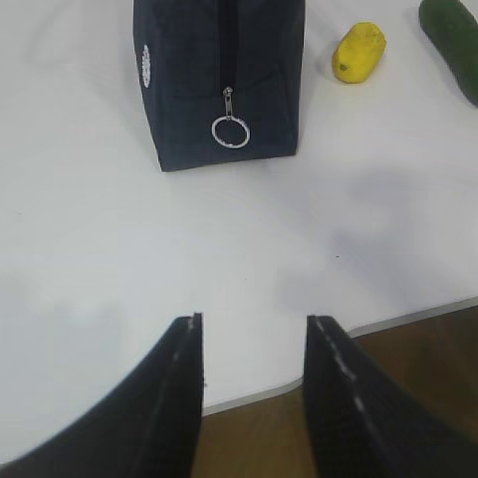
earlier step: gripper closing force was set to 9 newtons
How far are the tips of the gripper jaws from the lunch bag near (220, 75)? [cm]
About 26.3 cm
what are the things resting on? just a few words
a white tabletop
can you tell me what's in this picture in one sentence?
a dark navy bag with a zip and a ring pull sits on a white table near a yellow lemon-like fruit and a long dark green vegetable, with two dark gripper fingers at the bottom.
whats the distance gripper tips -> the lemon near (359, 52)
[cm]
About 41.3 cm
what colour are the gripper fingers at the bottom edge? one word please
black
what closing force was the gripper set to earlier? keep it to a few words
9 newtons
